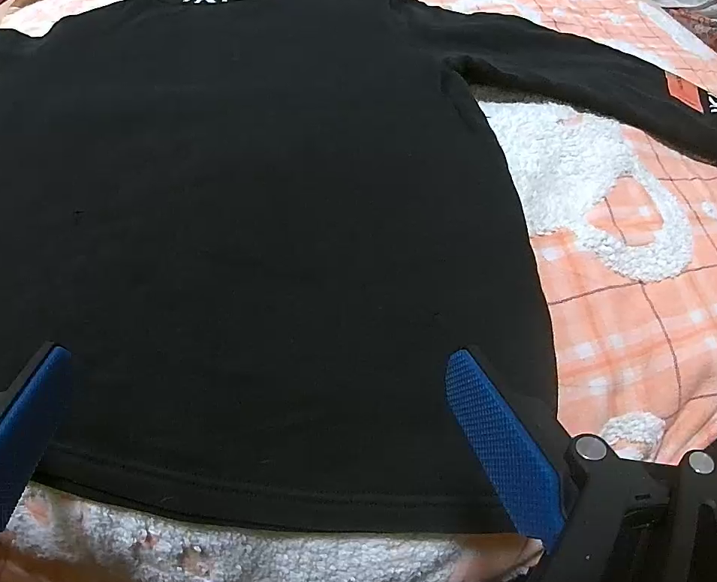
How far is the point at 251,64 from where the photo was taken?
308 mm

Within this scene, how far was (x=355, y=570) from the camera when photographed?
7.39 inches

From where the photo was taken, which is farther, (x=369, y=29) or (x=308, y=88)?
(x=369, y=29)

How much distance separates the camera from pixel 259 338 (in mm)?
197

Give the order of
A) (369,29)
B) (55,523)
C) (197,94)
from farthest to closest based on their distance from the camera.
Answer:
(369,29), (197,94), (55,523)

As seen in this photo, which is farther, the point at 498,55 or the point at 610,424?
the point at 498,55

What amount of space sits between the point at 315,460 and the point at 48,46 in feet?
1.438

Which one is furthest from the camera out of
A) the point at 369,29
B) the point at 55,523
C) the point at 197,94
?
the point at 369,29

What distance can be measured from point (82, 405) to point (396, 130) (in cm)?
22.8

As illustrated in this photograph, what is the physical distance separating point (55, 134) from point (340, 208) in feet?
0.694

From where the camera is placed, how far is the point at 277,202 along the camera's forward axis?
23.3cm

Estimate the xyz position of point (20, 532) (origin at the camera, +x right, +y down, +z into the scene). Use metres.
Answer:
(-0.160, 0.134, 0.165)

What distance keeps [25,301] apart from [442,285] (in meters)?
0.209

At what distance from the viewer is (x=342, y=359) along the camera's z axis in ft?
0.640

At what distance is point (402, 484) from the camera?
17.4 cm

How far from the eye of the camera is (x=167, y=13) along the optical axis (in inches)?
14.16

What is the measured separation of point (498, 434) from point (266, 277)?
0.466 feet

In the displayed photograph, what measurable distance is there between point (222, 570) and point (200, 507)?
49mm

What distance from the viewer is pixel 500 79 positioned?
294mm

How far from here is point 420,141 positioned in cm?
26.2

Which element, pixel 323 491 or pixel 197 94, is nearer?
pixel 323 491

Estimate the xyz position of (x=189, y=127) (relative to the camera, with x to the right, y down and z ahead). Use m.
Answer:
(-0.106, -0.104, 0.265)

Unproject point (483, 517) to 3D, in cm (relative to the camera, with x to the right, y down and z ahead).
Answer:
(5.7, 9.6, 17.4)
